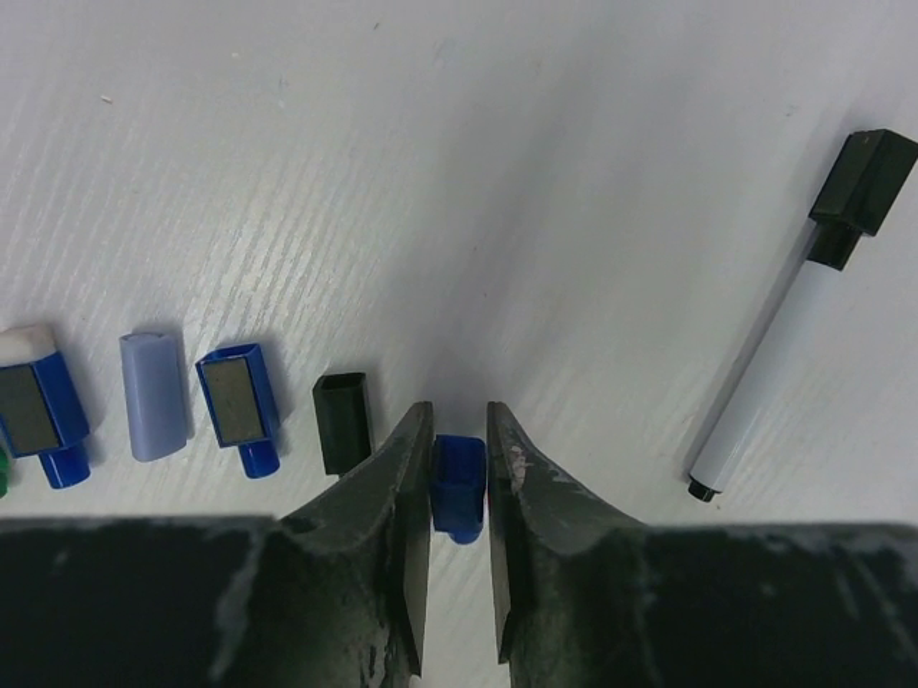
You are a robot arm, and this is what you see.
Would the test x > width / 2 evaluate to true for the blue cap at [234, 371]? no
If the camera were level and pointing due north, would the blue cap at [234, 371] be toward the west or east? west
